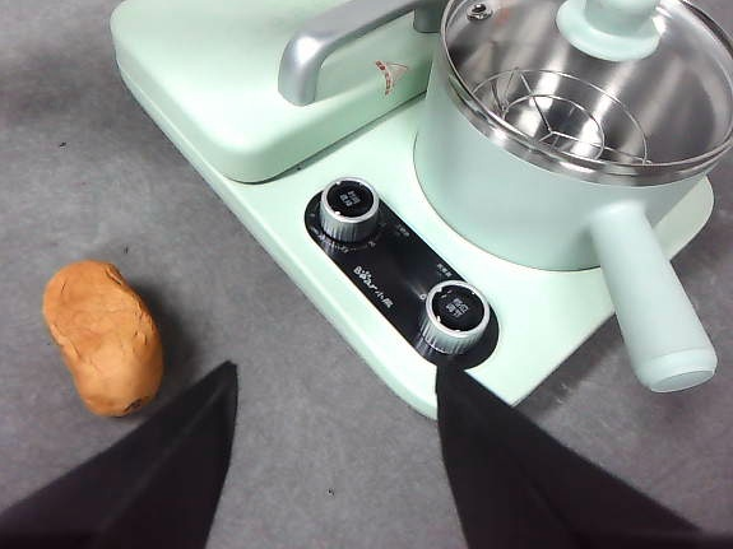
the potato tip-to-tip length: 8.9 centimetres
the potato camera depth: 30.8 centimetres
